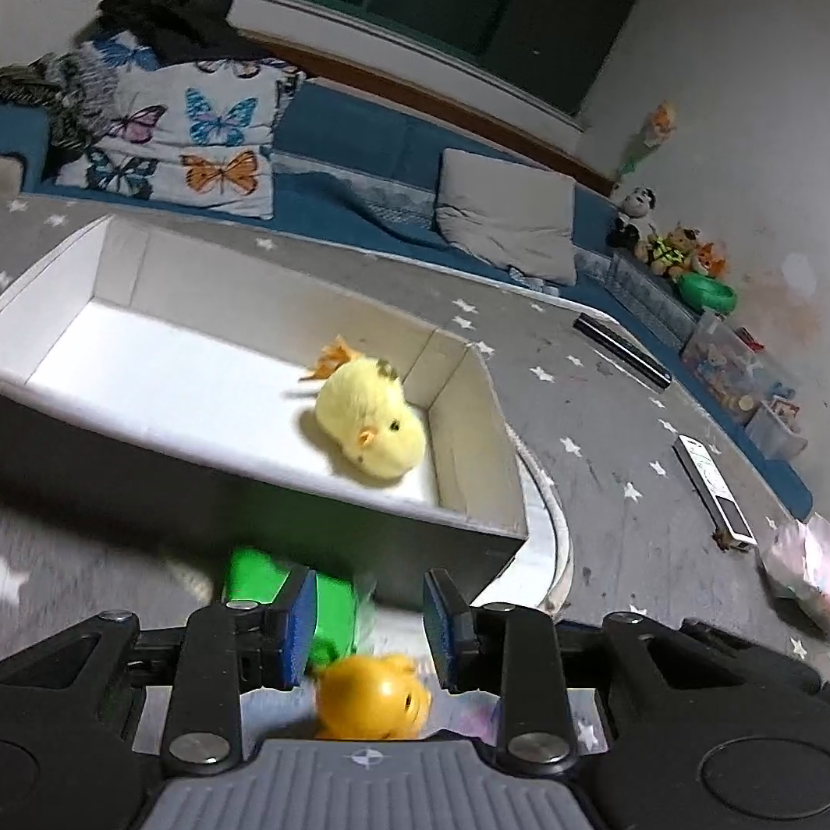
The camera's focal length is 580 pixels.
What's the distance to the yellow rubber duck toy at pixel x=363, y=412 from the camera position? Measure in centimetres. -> 34
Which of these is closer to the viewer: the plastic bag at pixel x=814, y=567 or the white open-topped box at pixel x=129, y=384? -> white open-topped box
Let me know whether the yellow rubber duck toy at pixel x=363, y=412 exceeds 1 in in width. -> yes
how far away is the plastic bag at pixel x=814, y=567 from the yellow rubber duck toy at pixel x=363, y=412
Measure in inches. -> 18
